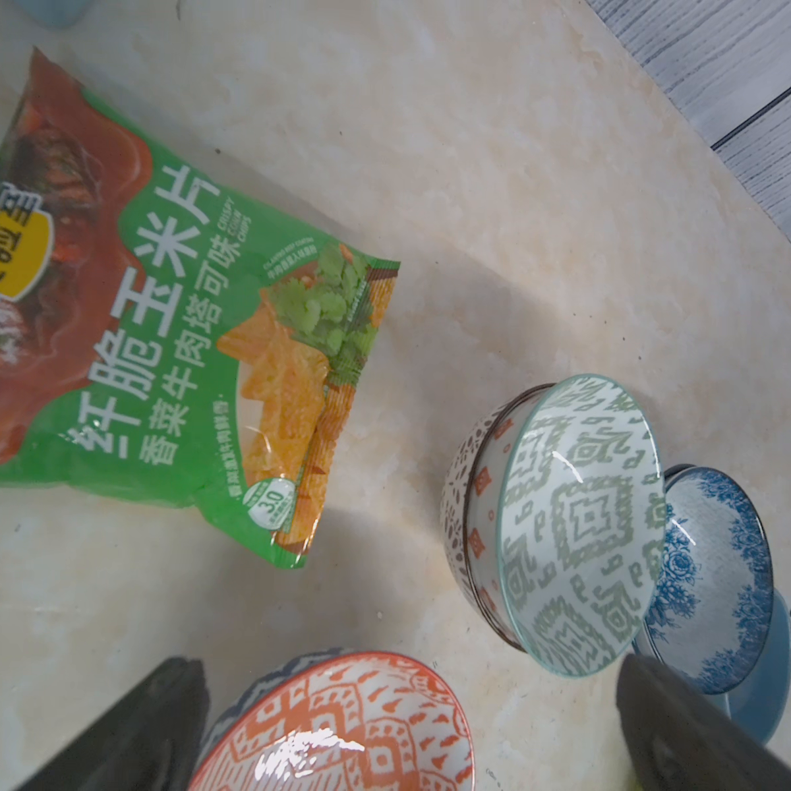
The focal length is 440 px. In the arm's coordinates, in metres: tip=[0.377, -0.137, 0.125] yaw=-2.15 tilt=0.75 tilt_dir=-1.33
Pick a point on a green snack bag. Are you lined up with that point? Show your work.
Green snack bag: pixel (115, 333)
Where the gripper would land if lowered vertically: (271, 568)
Error right in the picture ≈ -0.053 m
Error up in the picture ≈ 0.075 m
Picture right, in the arm's axes = (cos(yaw), sin(yaw)) = (cos(-2.15), sin(-2.15)) = (-0.547, -0.837)
Picture up, in the arm's axes = (-sin(yaw), cos(yaw)) = (0.837, -0.547)
Move = error right × picture right + error up × picture up = -0.053 × (-0.547, -0.837) + 0.075 × (0.837, -0.547) = (0.092, 0.003) m
New position = tip + move = (0.377, -0.137) + (0.092, 0.003) = (0.469, -0.134) m
Length of the move = √(0.092² + 0.003²) = 0.092 m
Lined up (within 0.02 m)? 0.092 ≥ 0.02, so no
